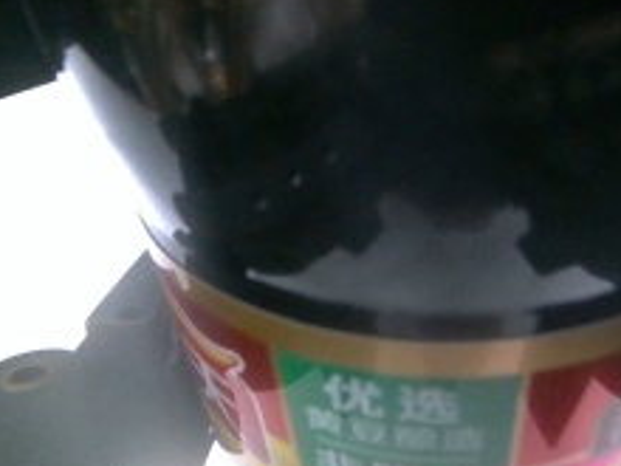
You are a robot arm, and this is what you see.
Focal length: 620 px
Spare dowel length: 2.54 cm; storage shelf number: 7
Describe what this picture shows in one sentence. A blurry close-up of a dark, shiny bottle or jar with a red, green and gold label bearing Chinese writing, with a grey part with round holes at the lower left and a bright white area behind it.
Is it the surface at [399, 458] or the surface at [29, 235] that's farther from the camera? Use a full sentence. Of the surface at [399, 458] and the surface at [29, 235], the camera is farther from the surface at [29, 235].
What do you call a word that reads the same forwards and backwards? A palindrome
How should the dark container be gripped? Hold it firmly around its sides and keep it upright, since its surface looks smooth and may be slippery.
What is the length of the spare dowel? 2.54 cm
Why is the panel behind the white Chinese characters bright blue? That panel is green, not blue.
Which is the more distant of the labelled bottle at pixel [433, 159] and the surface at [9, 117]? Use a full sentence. Measured from the camera, the farther of the labelled bottle at pixel [433, 159] and the surface at [9, 117] is the surface at [9, 117].
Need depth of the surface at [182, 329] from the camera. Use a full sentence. As far as I can tell, the surface at [182, 329] is 7.1 cm from the camera.
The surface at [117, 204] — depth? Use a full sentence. The image puts the surface at [117, 204] at a depth of 30.5 cm.
